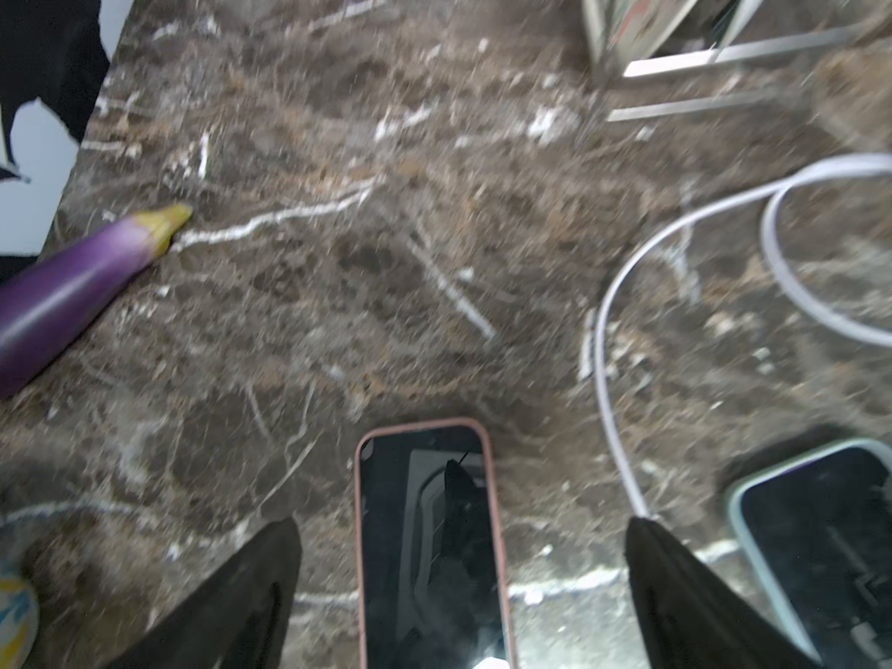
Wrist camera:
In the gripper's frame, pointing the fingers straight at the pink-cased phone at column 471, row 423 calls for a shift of 1 cm right and 5 cm down.
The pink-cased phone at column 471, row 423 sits 11 cm from the gripper's fingertips.
